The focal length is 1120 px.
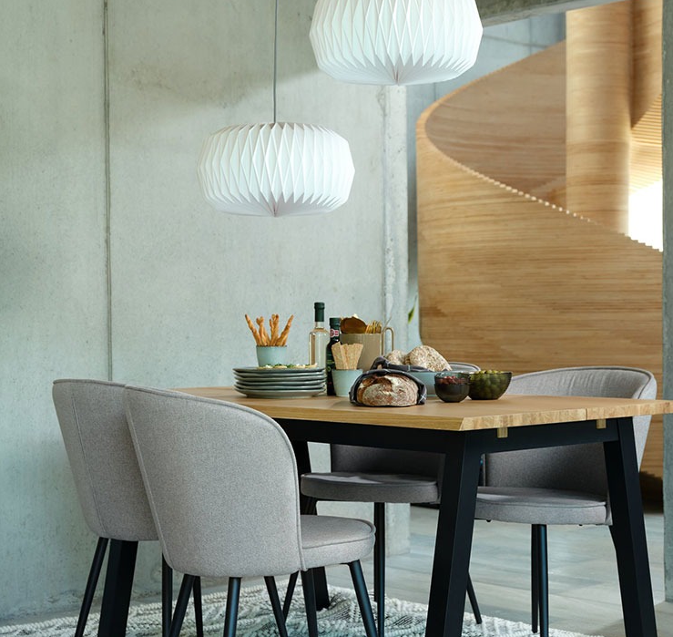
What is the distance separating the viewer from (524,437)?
2836 mm

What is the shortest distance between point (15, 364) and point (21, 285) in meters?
0.29

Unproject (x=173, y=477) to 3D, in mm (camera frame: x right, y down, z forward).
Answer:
(-390, 379, 2689)

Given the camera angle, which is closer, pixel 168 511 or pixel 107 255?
pixel 168 511

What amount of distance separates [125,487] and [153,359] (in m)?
1.36

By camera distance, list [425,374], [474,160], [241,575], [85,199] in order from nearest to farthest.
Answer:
[241,575]
[425,374]
[85,199]
[474,160]

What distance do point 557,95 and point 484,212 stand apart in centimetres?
171

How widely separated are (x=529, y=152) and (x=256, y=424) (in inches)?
237

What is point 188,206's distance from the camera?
458 centimetres

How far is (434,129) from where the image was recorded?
7786mm

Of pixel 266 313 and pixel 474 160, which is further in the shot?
pixel 474 160

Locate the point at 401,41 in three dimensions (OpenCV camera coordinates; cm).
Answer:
(18, -79, 320)

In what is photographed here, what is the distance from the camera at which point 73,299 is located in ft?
13.9

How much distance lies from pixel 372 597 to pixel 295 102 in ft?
7.06

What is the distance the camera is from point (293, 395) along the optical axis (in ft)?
11.2

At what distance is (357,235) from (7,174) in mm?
1733

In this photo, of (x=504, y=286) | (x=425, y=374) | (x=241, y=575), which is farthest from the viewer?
(x=504, y=286)

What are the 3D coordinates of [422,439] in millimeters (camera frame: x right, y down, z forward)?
(211, 298, 2760)

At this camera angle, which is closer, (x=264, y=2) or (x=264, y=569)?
(x=264, y=569)

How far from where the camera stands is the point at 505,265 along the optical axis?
6.53 meters

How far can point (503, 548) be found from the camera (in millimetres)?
5338

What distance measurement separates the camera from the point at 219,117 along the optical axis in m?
4.70

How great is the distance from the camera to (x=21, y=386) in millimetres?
4088
